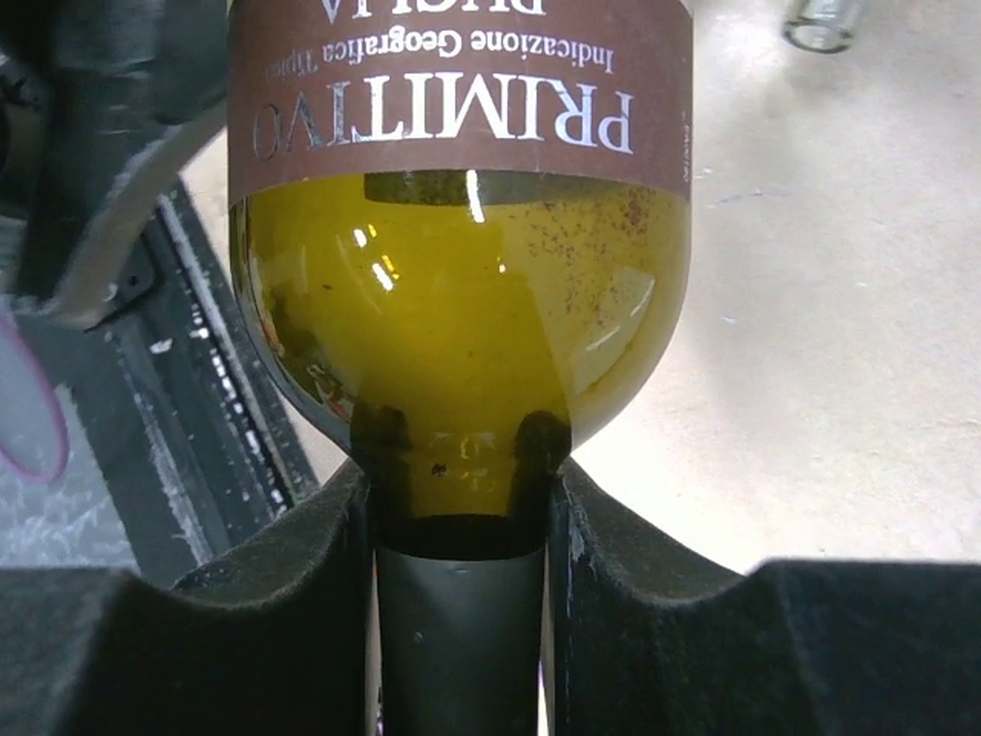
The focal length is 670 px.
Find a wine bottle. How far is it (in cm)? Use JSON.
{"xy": [459, 192], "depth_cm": 8.1}
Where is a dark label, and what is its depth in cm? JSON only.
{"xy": [382, 85], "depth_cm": 8.0}
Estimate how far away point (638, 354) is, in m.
0.097
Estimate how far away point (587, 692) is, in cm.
7.2
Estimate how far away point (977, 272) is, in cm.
29.0
